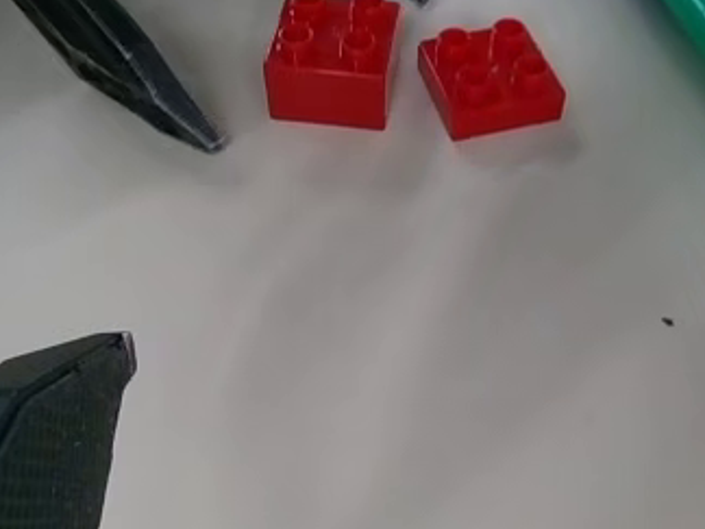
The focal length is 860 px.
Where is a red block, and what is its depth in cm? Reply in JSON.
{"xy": [490, 81], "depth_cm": 22.7}
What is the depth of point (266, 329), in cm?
20.1
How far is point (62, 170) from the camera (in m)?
0.218
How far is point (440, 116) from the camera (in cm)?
23.5
